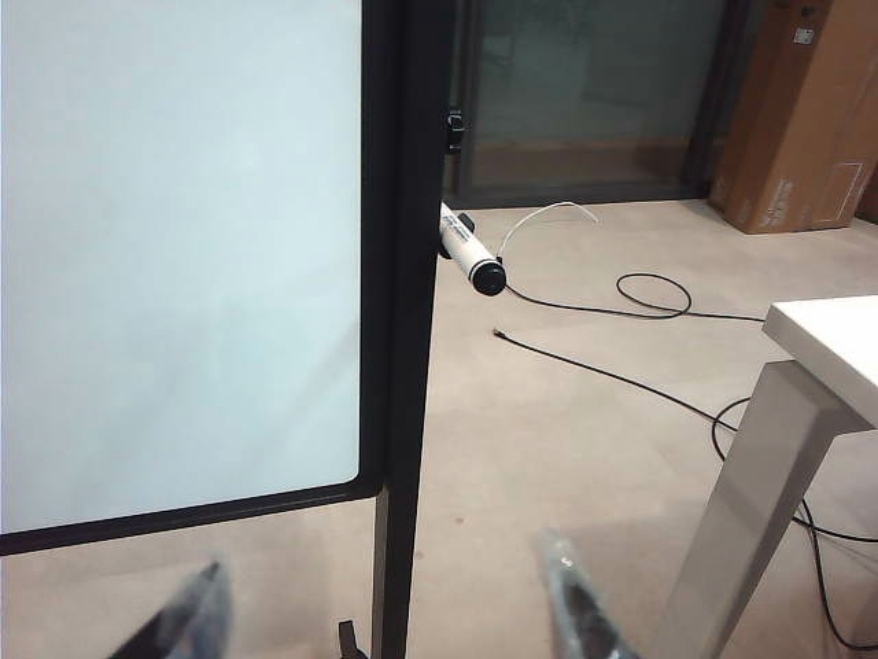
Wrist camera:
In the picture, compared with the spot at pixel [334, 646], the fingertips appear higher.
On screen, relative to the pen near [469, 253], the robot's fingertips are lower.
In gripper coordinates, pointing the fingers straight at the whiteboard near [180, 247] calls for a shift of 12 centimetres left and 4 centimetres down.
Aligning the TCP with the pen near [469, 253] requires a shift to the right.
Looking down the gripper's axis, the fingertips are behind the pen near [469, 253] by 19 centimetres.
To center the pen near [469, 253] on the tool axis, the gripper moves 2 centimetres right and 3 centimetres down.
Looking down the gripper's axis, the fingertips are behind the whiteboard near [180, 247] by 20 centimetres.
